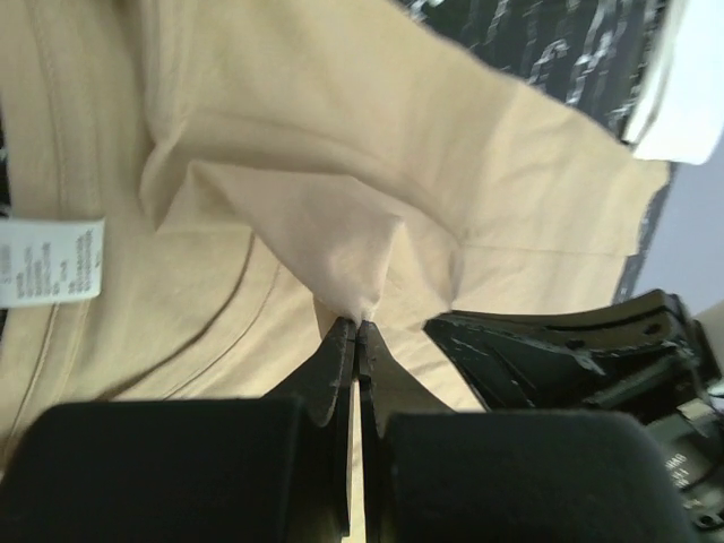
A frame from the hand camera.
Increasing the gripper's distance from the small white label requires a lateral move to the right.
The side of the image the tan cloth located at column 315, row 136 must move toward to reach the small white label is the left.
